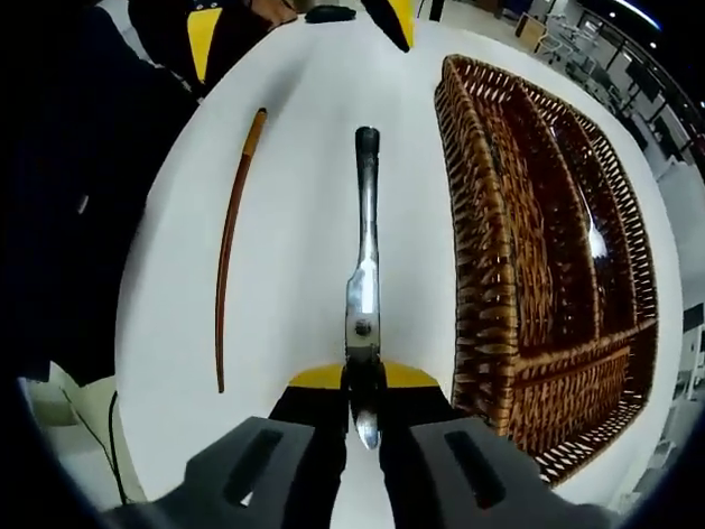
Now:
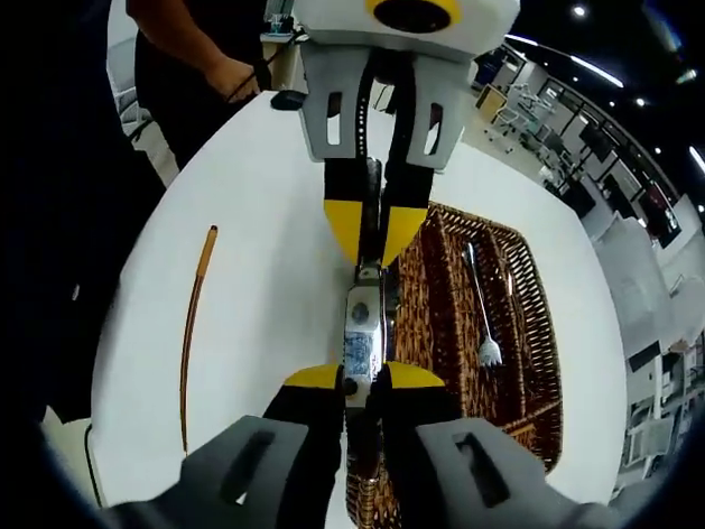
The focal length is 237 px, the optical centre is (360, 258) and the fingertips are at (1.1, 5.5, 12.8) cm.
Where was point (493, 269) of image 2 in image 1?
[583, 154]
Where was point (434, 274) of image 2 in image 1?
[529, 144]
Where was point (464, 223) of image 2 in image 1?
[545, 103]
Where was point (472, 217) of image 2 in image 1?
[552, 97]
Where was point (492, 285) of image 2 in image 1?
[585, 170]
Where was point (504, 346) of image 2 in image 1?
[610, 239]
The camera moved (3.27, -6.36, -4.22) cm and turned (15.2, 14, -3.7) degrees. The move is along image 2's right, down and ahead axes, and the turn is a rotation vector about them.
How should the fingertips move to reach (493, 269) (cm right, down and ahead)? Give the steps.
In image 1: (583, 154)
Lens distortion: too large to triangulate
Depth by eye ≈ 26.3 cm
Right of the camera ≈ 16.6 cm
Down from the camera ≈ 1.4 cm
From the fingertips = (right, down, depth) − fingertips = (16.6, 1.4, 26.3) − (1.1, 5.5, 12.8) = (15.5, -4.1, 13.5) cm
Between the fingers? no
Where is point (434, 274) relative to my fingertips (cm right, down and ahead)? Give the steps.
In image 1: (529, 144)
Lens distortion: too large to triangulate
Depth by eye ≈ 25.2 cm
Right of the camera ≈ 8.1 cm
Down from the camera ≈ 1.8 cm
From the fingertips = (right, down, depth) − fingertips = (8.1, 1.8, 25.2) − (1.1, 5.5, 12.8) = (7.0, -3.7, 12.4) cm
Between the fingers? no
